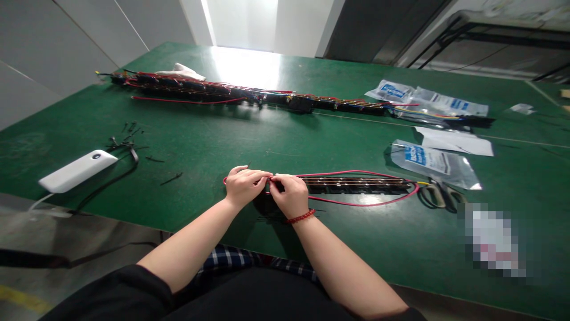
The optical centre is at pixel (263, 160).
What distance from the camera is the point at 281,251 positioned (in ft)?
1.000

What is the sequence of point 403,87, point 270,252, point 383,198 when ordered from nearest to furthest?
point 270,252
point 383,198
point 403,87

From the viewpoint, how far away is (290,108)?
58.0 centimetres

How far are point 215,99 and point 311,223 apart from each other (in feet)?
2.141

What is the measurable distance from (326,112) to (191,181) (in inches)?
23.09

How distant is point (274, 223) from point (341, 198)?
188 millimetres

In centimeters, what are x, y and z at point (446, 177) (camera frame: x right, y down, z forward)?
(51.5, 6.5, 40.3)

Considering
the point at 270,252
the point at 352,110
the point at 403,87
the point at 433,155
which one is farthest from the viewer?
the point at 403,87

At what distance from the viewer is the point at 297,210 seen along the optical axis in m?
0.296

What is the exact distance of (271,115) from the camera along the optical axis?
0.562m

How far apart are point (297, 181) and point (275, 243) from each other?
186 millimetres

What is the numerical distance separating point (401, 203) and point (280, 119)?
494 millimetres

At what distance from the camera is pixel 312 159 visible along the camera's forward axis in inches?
17.25

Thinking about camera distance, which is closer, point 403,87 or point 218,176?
point 218,176

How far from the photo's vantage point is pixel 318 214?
0.347 meters

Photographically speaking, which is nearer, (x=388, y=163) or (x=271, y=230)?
(x=271, y=230)

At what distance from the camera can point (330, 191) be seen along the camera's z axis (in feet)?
1.223

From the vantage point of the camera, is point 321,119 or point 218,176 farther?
point 321,119

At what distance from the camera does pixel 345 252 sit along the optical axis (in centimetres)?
25.6

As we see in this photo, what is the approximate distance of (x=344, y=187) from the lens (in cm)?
36.7

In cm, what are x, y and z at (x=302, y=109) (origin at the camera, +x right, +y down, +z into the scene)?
(14.9, -25.9, 55.3)

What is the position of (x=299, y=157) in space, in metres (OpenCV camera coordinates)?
(0.109, -0.010, 0.442)

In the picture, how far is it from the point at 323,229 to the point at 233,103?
637 mm
